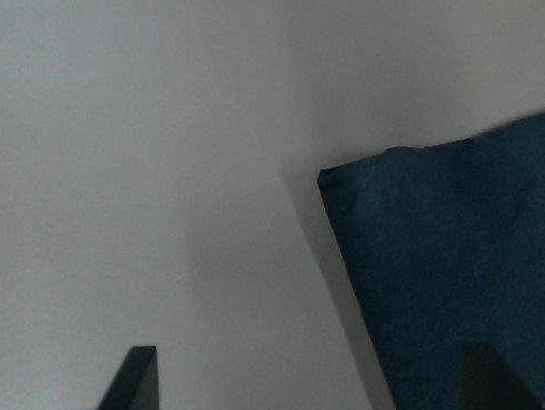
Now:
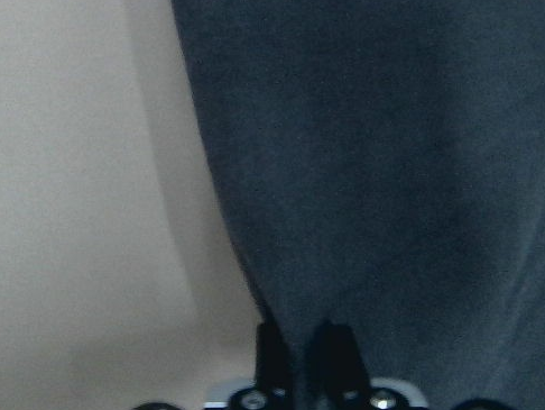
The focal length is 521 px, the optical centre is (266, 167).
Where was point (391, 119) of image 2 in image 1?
out of view
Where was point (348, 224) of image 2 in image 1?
out of view
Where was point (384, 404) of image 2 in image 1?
out of view
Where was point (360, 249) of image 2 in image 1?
out of view
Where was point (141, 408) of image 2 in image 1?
on the gripper
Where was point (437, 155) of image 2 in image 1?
out of view
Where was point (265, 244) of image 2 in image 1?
out of view
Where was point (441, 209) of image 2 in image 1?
out of view
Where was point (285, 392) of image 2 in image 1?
on the gripper
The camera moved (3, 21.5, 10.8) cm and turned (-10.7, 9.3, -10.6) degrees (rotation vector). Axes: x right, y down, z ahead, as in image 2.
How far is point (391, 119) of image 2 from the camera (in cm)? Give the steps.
In image 1: out of view, so can't triangulate
Estimated depth ≈ 18.1 cm
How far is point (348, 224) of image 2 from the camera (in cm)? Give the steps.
In image 1: out of view, so can't triangulate
Estimated depth ≈ 17.2 cm
